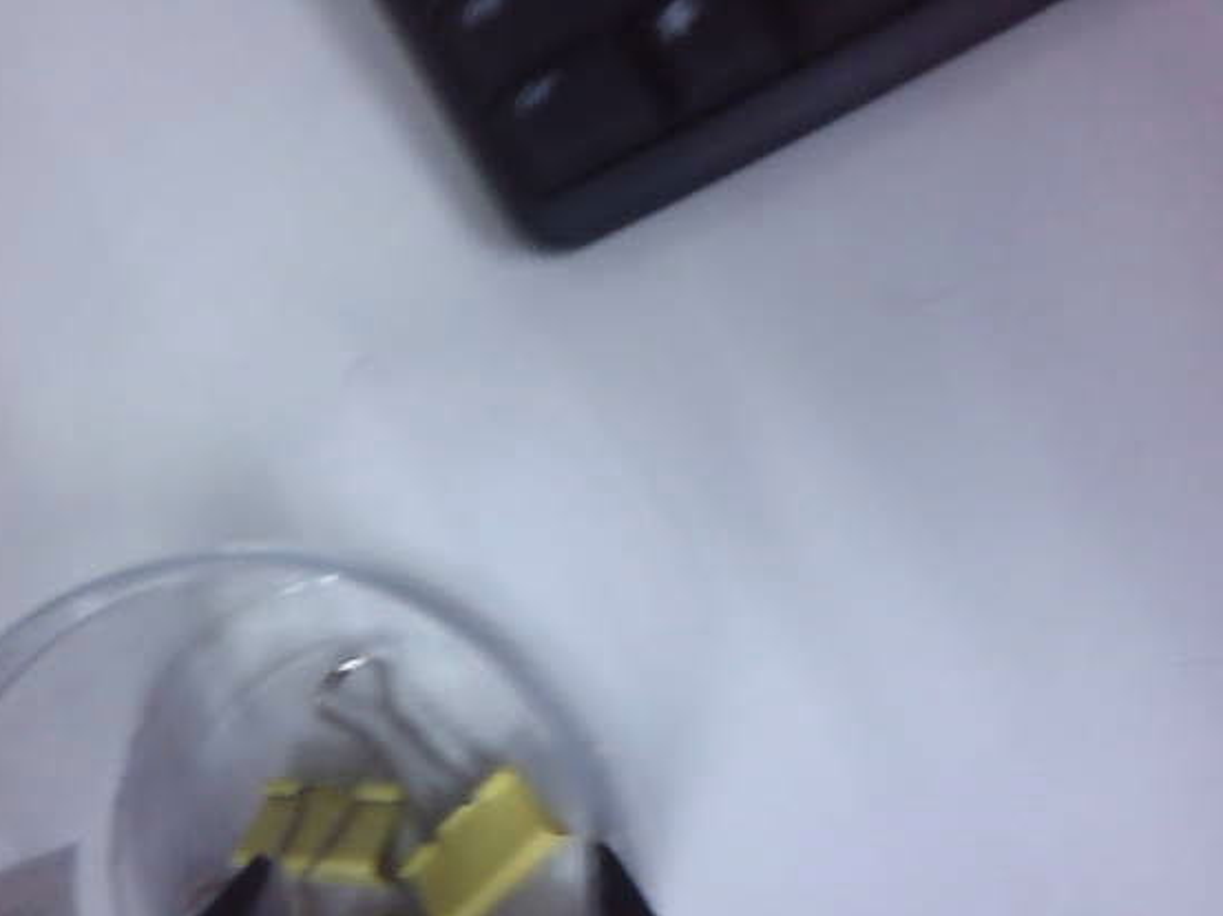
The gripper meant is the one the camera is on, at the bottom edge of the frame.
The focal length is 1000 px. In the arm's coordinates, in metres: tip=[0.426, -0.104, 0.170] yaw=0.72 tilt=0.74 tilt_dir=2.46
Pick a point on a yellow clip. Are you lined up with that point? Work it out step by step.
Yellow clip: pixel (494, 841)
Where the gripper would land, going straight down: (533, 808)
Offset right in the picture: about -0.006 m
Offset up in the picture: about -0.004 m
Picture right, in the arm's axes = (cos(yaw), sin(yaw)) = (cos(0.72), sin(0.72)) = (0.752, 0.659)
Picture up, in the arm's axes = (-sin(yaw), cos(yaw)) = (-0.659, 0.752)
Move = offset right * picture right + offset up * picture up = -0.006 * (0.752, 0.659) + (-0.004) * (-0.659, 0.752) = (-0.002, -0.007) m
Goal = tip + move = (0.426, -0.104) + (-0.002, -0.007) = (0.424, -0.111) m
Length of the move = sqrt((-0.002)^2 + (-0.007)^2) = 0.007 m
Lined up (within 0.02 m)? 0.007 < 0.02, so yes
